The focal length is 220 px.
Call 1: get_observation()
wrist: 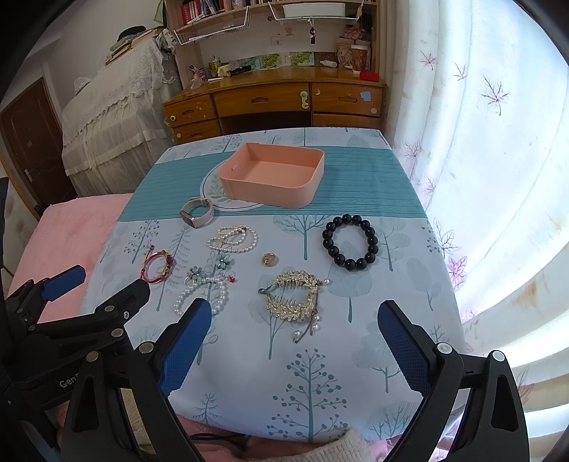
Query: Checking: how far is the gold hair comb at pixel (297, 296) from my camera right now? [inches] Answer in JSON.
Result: {"answer_in": 10.7}
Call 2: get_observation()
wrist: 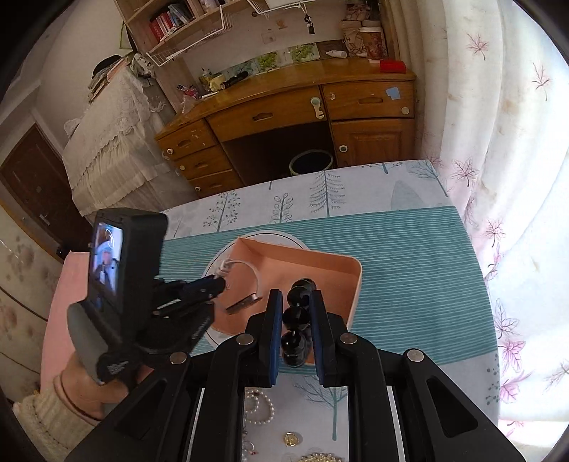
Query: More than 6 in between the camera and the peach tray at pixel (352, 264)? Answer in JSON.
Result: {"answer": true}
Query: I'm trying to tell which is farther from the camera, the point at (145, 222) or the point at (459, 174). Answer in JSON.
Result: {"answer": "point at (459, 174)"}
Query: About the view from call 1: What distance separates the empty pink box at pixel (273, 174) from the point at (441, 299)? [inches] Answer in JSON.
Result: {"answer_in": 14.7}
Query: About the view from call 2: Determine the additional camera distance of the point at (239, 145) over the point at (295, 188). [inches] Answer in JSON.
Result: {"answer_in": 22.3}
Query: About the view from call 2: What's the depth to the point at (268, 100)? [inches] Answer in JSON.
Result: {"answer_in": 27.0}
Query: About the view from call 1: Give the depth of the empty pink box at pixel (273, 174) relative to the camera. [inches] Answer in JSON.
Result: {"answer_in": 16.8}
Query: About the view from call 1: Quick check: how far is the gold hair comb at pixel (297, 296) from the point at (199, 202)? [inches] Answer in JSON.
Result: {"answer_in": 10.4}
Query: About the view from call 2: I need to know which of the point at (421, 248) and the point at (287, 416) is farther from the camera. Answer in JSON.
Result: {"answer": "point at (421, 248)"}
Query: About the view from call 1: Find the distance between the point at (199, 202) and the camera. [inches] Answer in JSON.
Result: {"answer_in": 15.3}
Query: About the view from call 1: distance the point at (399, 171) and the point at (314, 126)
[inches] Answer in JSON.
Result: {"answer_in": 28.4}
